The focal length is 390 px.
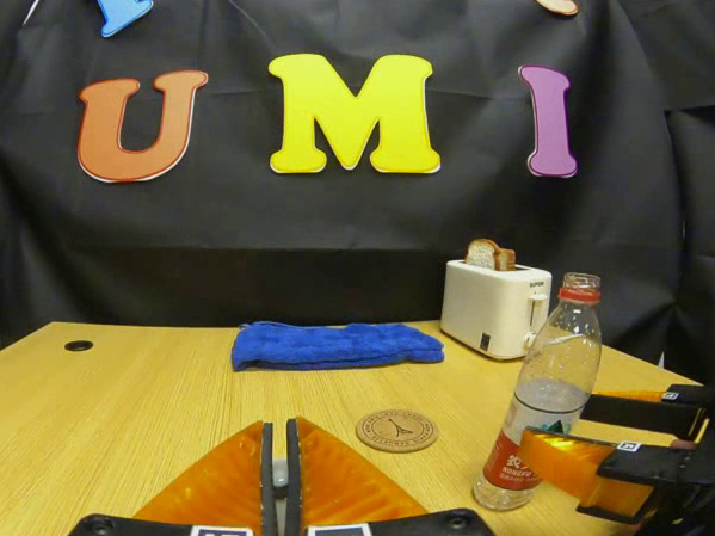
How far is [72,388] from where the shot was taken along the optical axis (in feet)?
1.205

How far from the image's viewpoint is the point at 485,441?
1.165 feet

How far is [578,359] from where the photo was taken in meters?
0.210

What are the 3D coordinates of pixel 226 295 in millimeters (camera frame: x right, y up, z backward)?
(-253, -61, -706)

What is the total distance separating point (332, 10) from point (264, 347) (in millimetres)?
823

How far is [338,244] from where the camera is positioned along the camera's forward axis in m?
0.719

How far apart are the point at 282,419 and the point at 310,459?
311mm

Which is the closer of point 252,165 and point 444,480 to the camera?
point 444,480

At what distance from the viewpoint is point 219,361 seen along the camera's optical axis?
546mm

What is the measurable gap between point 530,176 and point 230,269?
2.194ft

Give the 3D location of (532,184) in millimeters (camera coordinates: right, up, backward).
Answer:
(393, 202, -761)

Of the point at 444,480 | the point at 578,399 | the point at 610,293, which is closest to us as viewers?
the point at 578,399

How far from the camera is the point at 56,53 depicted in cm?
57.6

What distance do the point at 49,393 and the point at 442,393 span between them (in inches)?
20.16

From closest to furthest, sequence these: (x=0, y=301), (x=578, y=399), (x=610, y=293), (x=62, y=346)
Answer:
1. (x=578, y=399)
2. (x=62, y=346)
3. (x=0, y=301)
4. (x=610, y=293)

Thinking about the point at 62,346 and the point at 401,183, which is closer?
the point at 62,346

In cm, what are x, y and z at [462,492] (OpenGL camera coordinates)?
(10.3, -21.7, -27.0)

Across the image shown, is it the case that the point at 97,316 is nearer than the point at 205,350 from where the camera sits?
No

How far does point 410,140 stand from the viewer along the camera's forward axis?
72.4 centimetres

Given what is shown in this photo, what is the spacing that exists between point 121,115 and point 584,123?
1.075 m

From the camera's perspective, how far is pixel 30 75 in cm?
55.5

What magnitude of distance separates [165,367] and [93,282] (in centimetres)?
33.8

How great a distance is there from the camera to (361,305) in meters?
0.754
